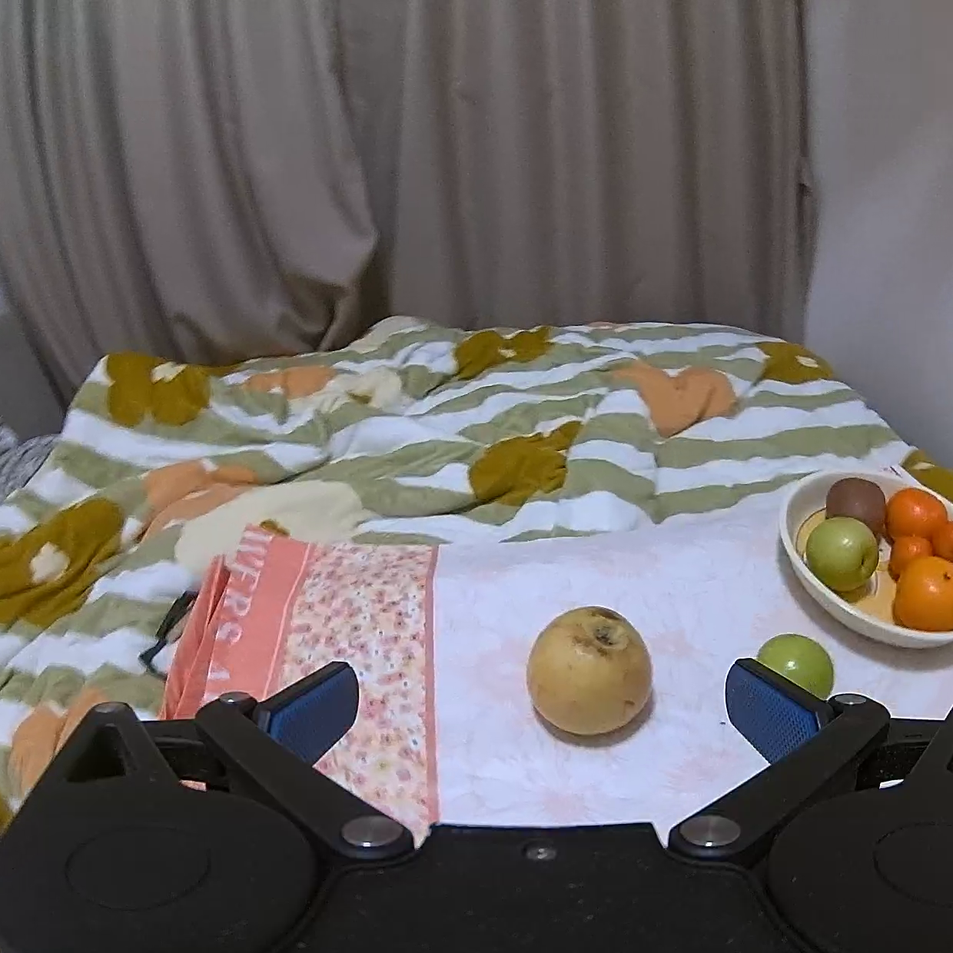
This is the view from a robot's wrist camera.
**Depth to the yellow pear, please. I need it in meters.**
approx. 0.289 meters

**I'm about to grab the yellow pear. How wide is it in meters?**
approx. 0.068 meters

